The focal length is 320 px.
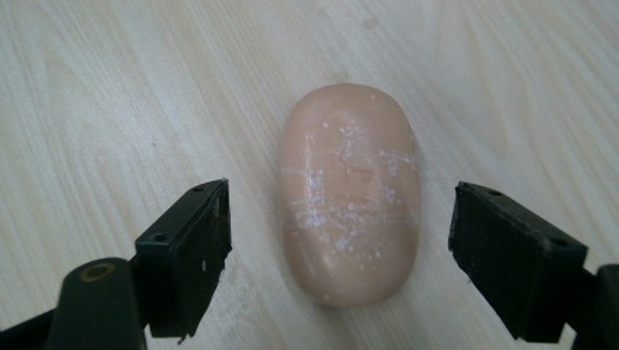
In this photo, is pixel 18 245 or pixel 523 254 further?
pixel 18 245

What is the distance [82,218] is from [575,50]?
0.250 meters

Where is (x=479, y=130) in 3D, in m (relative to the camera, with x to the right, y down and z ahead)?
(0.082, -0.021, 0.151)

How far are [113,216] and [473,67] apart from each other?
7.30 inches

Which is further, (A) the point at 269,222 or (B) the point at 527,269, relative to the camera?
(A) the point at 269,222

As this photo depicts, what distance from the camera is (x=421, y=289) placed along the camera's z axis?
145mm

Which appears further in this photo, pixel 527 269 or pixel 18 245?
pixel 18 245

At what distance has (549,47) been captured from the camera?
156mm

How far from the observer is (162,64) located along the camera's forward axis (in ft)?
0.502

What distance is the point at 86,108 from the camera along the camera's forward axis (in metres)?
0.150

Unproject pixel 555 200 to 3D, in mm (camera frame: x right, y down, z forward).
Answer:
(116, 12, 148)

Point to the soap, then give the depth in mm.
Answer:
(351, 190), 122 mm

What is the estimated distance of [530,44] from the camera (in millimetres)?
156

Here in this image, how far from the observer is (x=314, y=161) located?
0.124 m

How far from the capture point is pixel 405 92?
153 millimetres

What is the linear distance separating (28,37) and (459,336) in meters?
0.248

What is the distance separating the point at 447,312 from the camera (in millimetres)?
144

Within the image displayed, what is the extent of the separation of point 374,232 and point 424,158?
5.2cm
